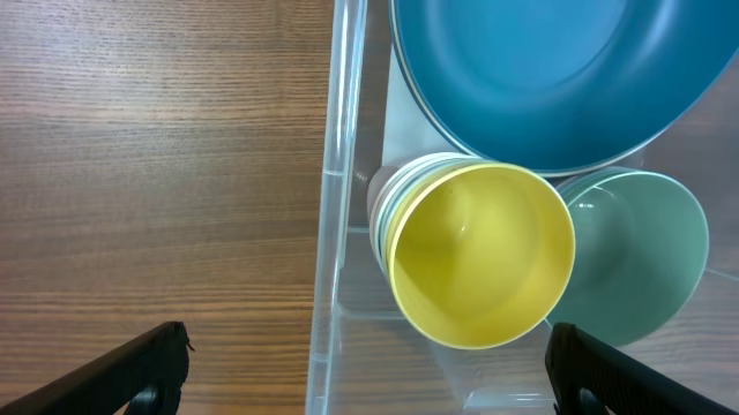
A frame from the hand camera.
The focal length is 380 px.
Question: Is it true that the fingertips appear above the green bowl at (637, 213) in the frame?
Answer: No.

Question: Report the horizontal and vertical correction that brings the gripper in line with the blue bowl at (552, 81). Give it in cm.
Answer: Translate 13.1 centimetres right and 3.6 centimetres up.

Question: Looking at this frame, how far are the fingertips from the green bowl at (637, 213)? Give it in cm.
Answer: I'd put it at 26.6 centimetres.

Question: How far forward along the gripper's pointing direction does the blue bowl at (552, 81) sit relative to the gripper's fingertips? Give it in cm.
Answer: Around 21.0 centimetres to go.

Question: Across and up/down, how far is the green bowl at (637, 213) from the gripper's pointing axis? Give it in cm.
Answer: It's 19.6 centimetres right and 5.1 centimetres down in the gripper's frame.

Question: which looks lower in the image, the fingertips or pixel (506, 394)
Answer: In the image, pixel (506, 394) appears lower than the fingertips.

